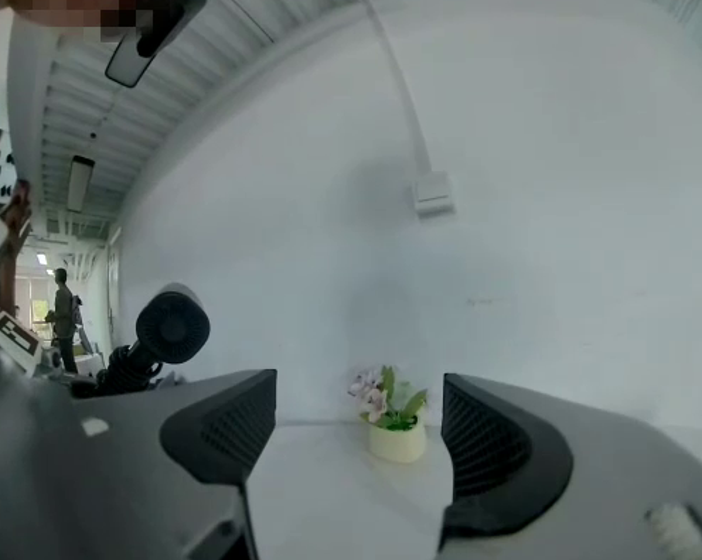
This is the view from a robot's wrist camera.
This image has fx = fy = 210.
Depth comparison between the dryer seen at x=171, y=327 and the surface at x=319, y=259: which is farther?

the surface at x=319, y=259

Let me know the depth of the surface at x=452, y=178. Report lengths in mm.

457 millimetres

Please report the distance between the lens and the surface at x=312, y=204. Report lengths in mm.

615 millimetres

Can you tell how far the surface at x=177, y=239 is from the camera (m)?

0.972 metres

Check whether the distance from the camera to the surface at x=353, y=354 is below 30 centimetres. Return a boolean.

false

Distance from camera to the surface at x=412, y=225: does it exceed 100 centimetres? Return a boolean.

false

